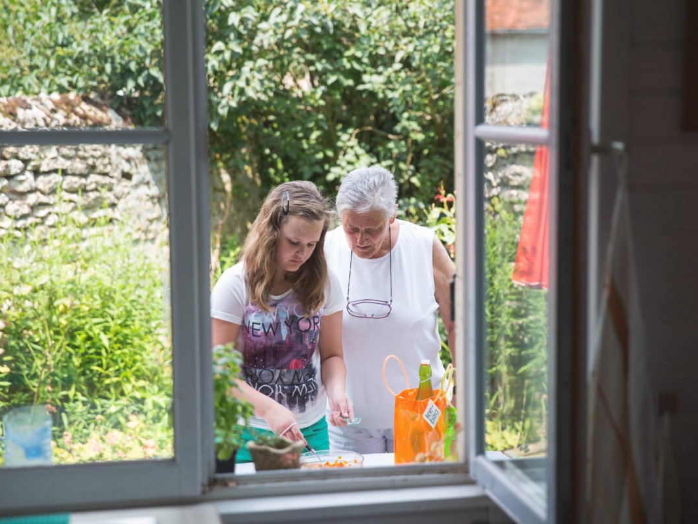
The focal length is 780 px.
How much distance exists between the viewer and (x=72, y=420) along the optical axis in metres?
1.83

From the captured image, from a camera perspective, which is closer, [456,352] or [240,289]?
[456,352]

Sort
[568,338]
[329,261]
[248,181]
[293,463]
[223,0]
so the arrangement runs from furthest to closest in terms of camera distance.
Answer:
[248,181] > [223,0] > [329,261] > [293,463] > [568,338]

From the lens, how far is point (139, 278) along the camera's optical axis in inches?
70.7

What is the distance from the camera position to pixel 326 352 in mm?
3020

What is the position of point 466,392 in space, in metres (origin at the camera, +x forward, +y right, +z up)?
(1.99, 0.30, -0.33)

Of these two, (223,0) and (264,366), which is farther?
(223,0)

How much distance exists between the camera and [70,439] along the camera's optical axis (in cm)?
184

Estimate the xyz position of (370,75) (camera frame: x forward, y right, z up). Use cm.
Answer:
(614, 17, 146)

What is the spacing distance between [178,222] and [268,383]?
123 cm

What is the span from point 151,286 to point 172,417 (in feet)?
1.01

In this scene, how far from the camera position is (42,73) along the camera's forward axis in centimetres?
172

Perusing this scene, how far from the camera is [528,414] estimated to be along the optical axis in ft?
5.81

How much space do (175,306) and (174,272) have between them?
0.08 meters

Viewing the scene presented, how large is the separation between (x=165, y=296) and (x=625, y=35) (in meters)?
1.13

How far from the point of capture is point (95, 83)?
67.9 inches

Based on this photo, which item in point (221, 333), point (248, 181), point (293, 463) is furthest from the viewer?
point (248, 181)

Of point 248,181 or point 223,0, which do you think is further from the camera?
point 248,181

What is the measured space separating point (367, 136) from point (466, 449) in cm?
461

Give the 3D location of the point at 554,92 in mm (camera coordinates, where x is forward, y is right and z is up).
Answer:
(1493, 392, 324)

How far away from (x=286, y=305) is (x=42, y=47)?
1398 mm

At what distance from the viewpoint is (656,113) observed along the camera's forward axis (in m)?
1.65

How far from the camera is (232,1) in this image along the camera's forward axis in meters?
5.40
